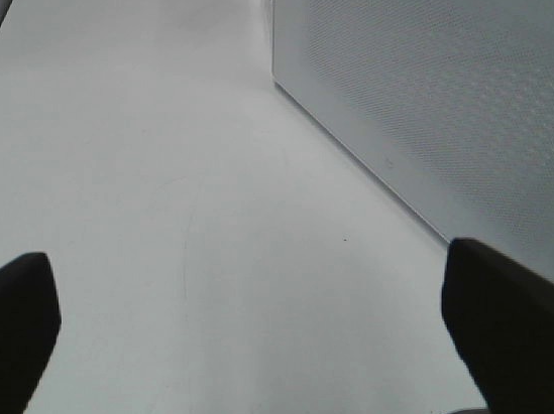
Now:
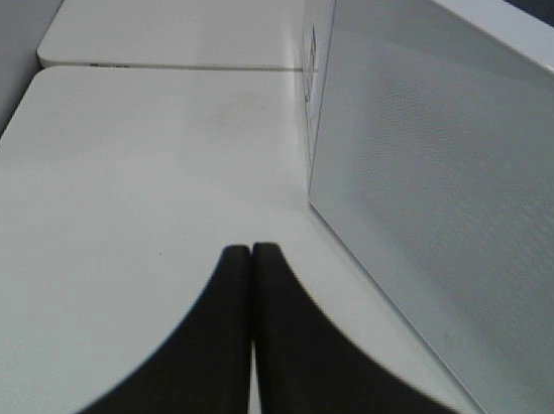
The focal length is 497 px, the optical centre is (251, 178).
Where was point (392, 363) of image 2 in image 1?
[346, 198]
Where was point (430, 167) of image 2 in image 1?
[362, 10]
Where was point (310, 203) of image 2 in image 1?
[275, 82]
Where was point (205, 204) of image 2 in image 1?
[181, 93]
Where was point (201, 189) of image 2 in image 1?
[177, 81]
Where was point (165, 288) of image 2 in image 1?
[151, 158]
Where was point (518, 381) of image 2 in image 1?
[441, 182]
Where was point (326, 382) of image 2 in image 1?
on the gripper
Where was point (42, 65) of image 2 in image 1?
out of view
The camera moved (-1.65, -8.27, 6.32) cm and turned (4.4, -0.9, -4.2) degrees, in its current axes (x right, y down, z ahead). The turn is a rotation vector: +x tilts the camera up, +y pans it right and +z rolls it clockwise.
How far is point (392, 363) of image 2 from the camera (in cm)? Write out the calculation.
Match in image 1: (346, 198)
Lens distortion: small
Corrected for the turn = (346, 198) rotated by (-4.4, 0.9, 4.2) degrees = (352, 244)
Parallax in y = 244 − 363 = -119 px
Pixels from centre = 244 − 178 = 66 px
Depth = (focal length × move down − pixels from centre × move ahead) ÷ parallax = (497 × (-8.27) − 66 × 6.32) ÷ (-119) = (-4110.19 − 417.12) ÷ (-119) = -4527.31 ÷ (-119) = 38.0 cm
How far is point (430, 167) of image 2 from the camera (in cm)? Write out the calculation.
Match in image 1: (362, 10)
Lens distortion: small
Corrected for the turn = (362, 10) rotated by (-4.4, 0.9, 4.2) degrees = (378, 60)
Parallax in y = 60 − 167 = -107 px
Pixels from centre = 60 − 178 = -118 px
Depth = (focal length × move down − pixels from centre × move ahead) ÷ parallax = (497 × (-8.27) − (-118) × 6.32) ÷ (-107) = (-4110.19 − (-745.76)) ÷ (-107) = -3364.43 ÷ (-107) = 31.4 cm
